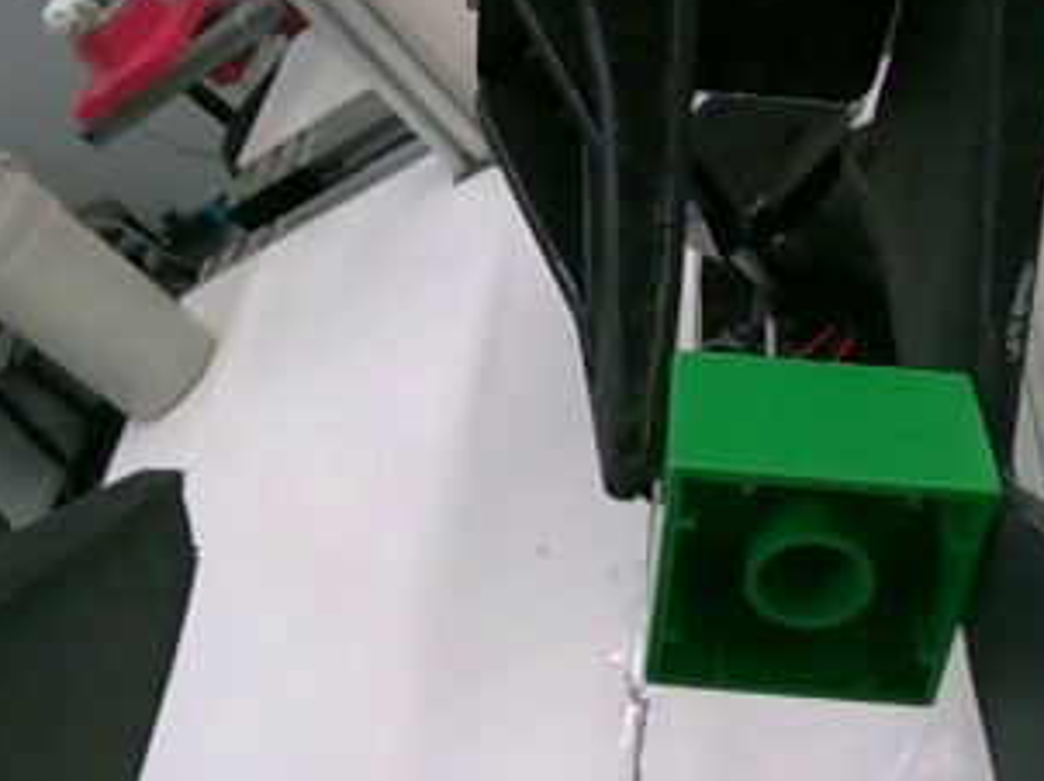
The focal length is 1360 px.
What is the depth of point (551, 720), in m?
0.527
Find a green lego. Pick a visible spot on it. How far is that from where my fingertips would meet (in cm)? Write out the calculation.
Where the fingertips would meet: at (567, 503), depth ≈ 14.9 cm
Green lego: at (834, 492), depth ≈ 12.9 cm
Forward = object depth - fingertip depth = 12.9 - 14.9 = -2.0 cm
Right of the fingertips ≈ 2.6 cm
Down from the fingertips ≈ -0.4 cm
Straight-line distance = sqrt(forward^2 + right^2 + down^2) = sqrt((-2.0)^2 + 2.6^2 + (-0.4)^2) = 3.3 cm
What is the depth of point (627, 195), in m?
0.149
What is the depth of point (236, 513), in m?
0.780
